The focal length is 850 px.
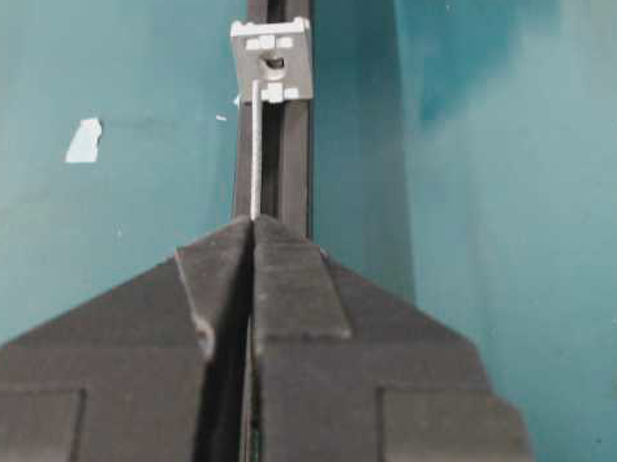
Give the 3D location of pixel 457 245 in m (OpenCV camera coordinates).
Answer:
(0.043, 0.004, 0.248)

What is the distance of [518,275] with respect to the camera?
0.241 meters

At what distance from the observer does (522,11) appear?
11.65 inches

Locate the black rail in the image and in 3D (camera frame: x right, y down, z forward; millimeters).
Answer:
(281, 178), at (-7, -14, 221)

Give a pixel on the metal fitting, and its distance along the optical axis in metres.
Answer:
(272,61), 0.224 metres

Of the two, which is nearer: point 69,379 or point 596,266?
point 69,379

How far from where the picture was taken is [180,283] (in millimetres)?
107

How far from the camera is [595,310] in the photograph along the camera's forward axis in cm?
23.4

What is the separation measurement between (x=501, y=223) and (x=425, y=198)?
0.078ft

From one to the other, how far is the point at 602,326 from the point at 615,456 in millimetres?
35

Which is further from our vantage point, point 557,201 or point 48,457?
point 557,201

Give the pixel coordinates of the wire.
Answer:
(255, 158)

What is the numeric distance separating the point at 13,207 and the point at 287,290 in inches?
7.27

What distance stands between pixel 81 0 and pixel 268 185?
0.140 metres

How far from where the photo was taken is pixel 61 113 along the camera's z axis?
0.285 meters

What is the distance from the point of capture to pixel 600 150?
0.860 feet

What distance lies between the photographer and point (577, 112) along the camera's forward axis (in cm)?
27.1

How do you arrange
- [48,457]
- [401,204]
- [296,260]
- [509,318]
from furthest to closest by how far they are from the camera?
1. [401,204]
2. [509,318]
3. [296,260]
4. [48,457]

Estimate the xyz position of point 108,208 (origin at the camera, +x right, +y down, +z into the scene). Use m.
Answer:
(-0.063, -0.007, 0.262)

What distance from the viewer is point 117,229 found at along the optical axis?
258 millimetres
